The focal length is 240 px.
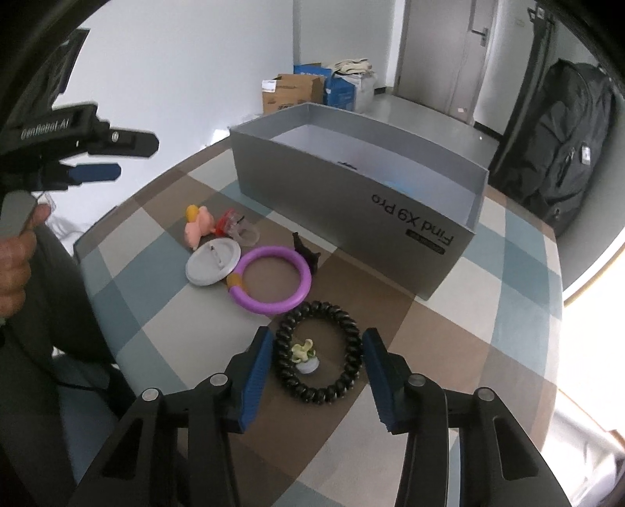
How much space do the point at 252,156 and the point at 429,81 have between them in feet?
8.104

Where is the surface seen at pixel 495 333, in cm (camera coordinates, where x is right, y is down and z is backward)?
(12.1, 4.3, -12.9)

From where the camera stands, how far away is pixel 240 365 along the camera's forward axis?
0.275ft

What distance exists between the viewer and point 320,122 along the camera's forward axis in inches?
8.12

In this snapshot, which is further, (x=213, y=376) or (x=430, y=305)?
(x=430, y=305)

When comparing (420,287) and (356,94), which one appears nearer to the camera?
(420,287)

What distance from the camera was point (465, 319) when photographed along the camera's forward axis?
0.448 ft

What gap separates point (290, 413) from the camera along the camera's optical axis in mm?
104

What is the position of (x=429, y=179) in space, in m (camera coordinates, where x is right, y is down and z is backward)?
(0.094, -0.078, -0.179)

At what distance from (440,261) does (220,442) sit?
0.125m

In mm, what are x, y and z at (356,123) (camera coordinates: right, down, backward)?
(33, -134, -186)

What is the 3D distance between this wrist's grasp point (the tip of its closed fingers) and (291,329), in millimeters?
17

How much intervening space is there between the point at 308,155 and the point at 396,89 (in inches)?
101.91

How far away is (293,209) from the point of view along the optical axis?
0.172 meters

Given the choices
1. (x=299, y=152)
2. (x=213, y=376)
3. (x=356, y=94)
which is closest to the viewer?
(x=213, y=376)

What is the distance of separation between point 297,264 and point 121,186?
3.302ft

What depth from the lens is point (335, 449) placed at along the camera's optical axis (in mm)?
94

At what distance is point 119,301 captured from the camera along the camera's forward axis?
0.431 ft

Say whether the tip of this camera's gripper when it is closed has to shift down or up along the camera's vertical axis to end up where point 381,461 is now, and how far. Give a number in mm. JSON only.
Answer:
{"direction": "down", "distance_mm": 58}

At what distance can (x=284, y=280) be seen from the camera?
0.150m

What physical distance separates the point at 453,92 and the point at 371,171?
2.346 meters

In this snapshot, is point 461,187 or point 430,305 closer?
point 430,305

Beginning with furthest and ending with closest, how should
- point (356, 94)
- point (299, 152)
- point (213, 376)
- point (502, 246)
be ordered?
point (356, 94), point (502, 246), point (299, 152), point (213, 376)

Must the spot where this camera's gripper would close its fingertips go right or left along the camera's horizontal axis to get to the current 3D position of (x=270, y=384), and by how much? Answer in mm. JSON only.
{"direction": "left", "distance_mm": 26}

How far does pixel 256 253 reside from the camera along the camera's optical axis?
0.506 feet

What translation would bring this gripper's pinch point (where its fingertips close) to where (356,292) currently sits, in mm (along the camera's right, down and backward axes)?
(22, -23, -18)
